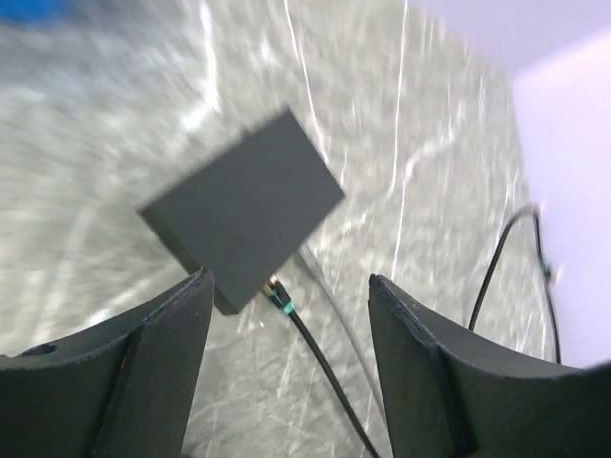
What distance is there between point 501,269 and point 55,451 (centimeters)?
approx. 63.2 cm
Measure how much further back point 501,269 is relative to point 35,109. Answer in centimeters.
approx. 34.8 cm
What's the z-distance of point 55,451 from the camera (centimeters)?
approx. 6.1 cm
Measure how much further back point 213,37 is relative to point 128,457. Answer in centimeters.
approx. 26.2 cm
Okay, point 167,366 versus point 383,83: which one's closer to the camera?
point 167,366
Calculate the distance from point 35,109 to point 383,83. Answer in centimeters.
approx. 38.1 cm
